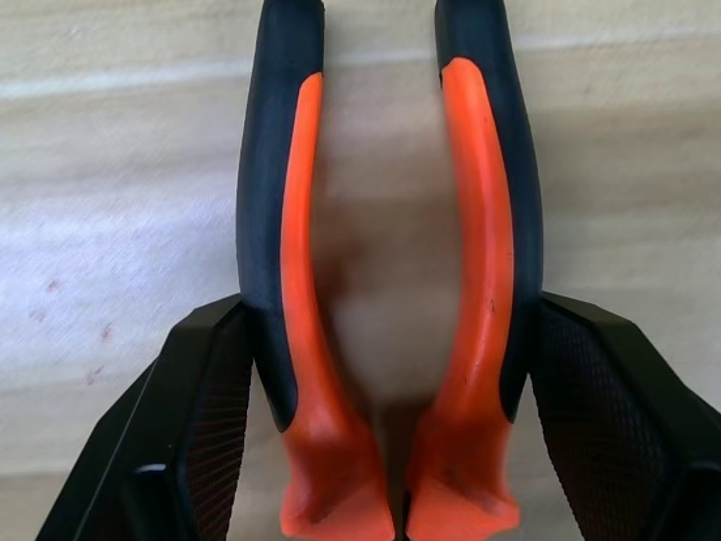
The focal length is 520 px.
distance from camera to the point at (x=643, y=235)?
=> Its depth is about 11.0 centimeters.
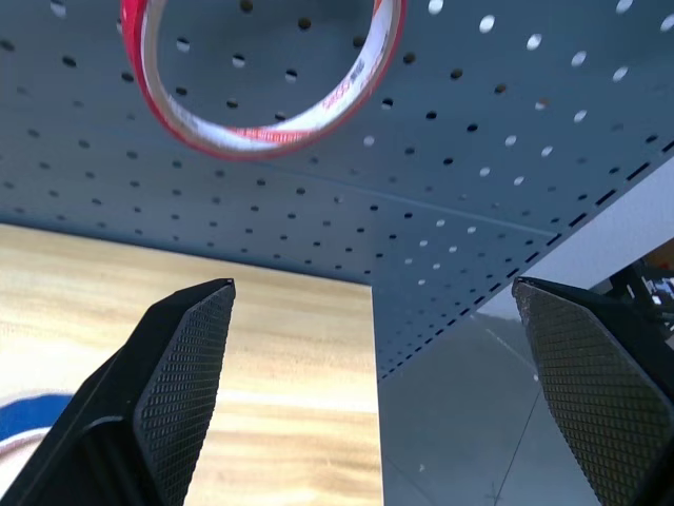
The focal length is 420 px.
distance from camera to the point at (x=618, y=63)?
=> Its depth is about 18.4 centimeters.
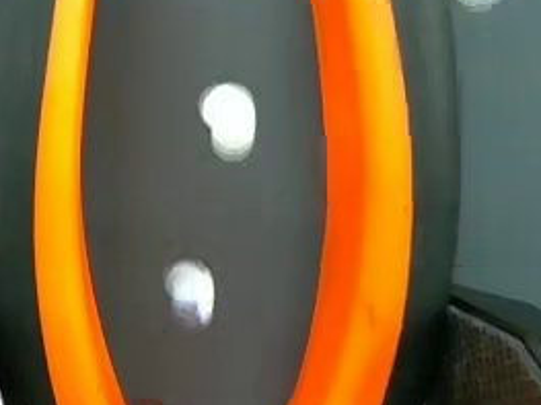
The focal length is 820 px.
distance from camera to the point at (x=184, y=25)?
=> Its depth is about 10.5 centimeters.
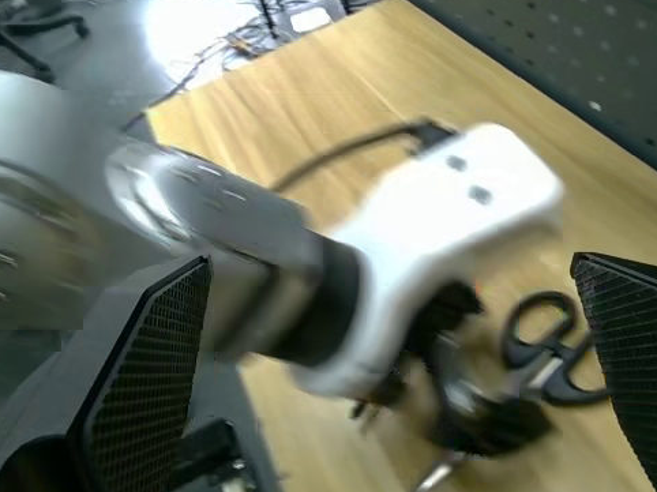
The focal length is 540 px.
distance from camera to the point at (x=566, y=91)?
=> Its depth is about 38.2 centimeters.
